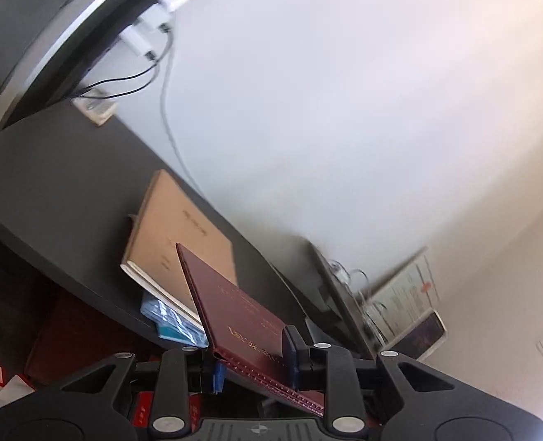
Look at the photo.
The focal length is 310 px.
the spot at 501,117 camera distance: 817mm
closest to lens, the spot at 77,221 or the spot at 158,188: The spot at 77,221
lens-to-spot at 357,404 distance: 63mm
